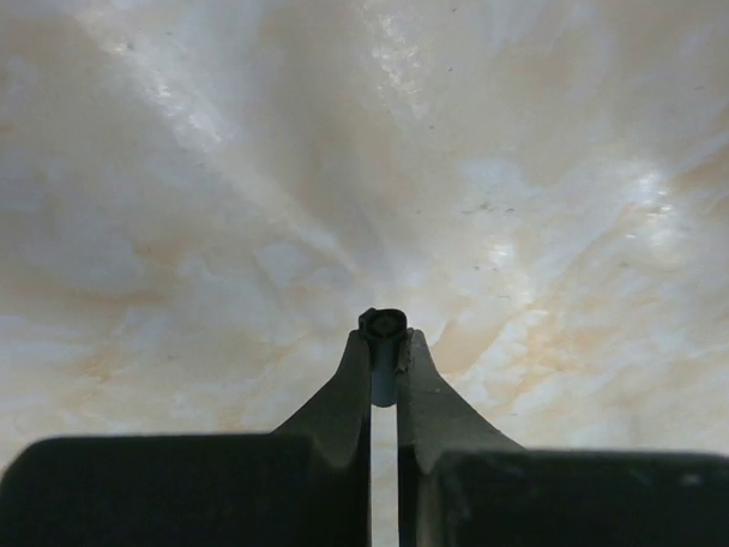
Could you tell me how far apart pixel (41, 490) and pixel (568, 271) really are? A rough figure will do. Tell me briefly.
About 17 cm, straight-line.
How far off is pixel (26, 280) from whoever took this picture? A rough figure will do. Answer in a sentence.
Its depth is about 14 cm.
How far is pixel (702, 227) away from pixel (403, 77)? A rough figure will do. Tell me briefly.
Roughly 12 cm.
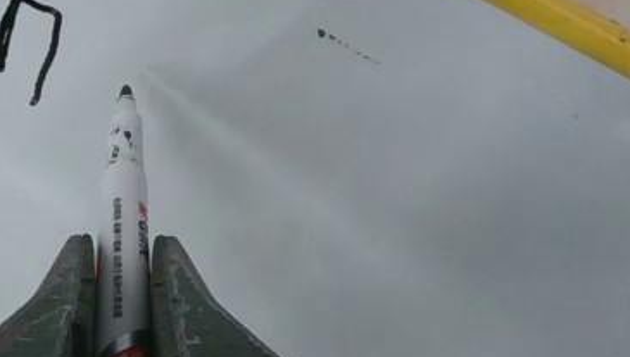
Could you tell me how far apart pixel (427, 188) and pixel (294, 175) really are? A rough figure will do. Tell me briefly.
About 3 cm, straight-line.
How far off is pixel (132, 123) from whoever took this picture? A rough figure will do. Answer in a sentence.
Its depth is about 18 cm.
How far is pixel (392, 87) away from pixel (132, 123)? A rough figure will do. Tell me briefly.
Roughly 6 cm.
